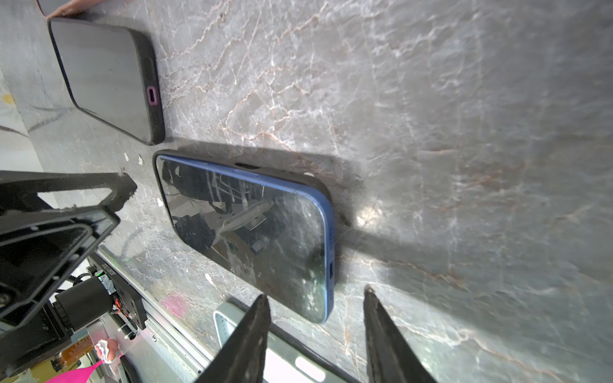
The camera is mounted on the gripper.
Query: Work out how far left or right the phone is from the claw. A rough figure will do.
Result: I'd say 3cm left.
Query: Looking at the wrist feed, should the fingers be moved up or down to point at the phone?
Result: It's up.
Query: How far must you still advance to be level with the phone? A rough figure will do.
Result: It's 4cm.
